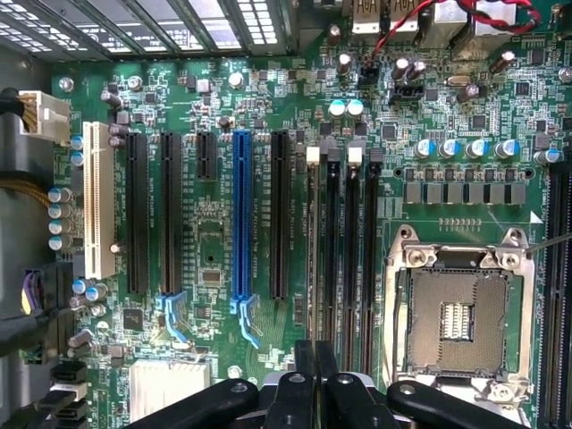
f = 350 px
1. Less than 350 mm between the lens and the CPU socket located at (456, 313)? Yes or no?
yes
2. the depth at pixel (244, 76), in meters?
about 0.19 m
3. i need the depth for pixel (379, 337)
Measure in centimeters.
about 19 cm
